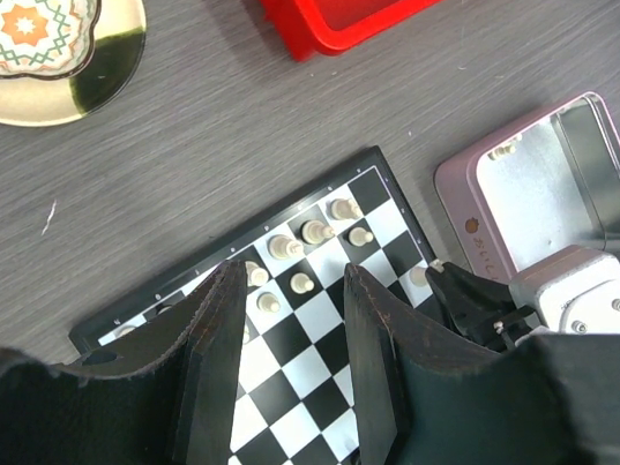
The spot at (x=416, y=136) is at a depth of four hundred twenty-seven millimetres.
The distance from the camera to the spot at (x=66, y=187) is three hundred fifteen millimetres.
The camera sees the spot at (x=155, y=364) at a depth of sixty-seven millimetres.
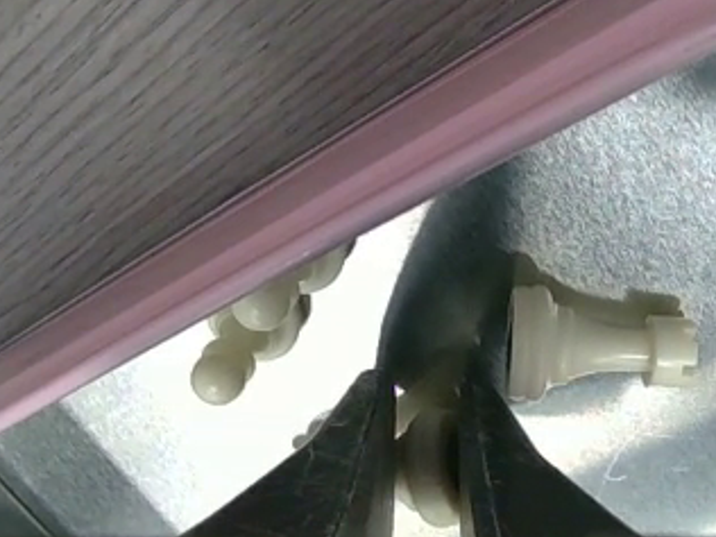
The spot at (x=374, y=442) is at a depth of one hundred twelve millimetres.
The distance from the camera to the spot at (x=80, y=501) is one hundred eighty-nine millimetres.
The camera sees the spot at (x=143, y=368) at a depth of one hundred sixty-nine millimetres.
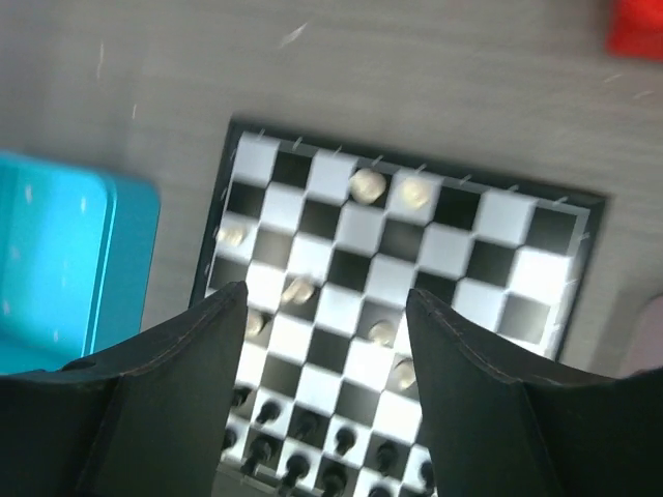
The spot at (x=138, y=238) is at a depth of three hundred forty millimetres.
The distance from the camera to the spot at (x=634, y=347) is two hundred sixty-eight millimetres.
The camera sees the spot at (x=192, y=313) at a depth of one hundred twelve millimetres.
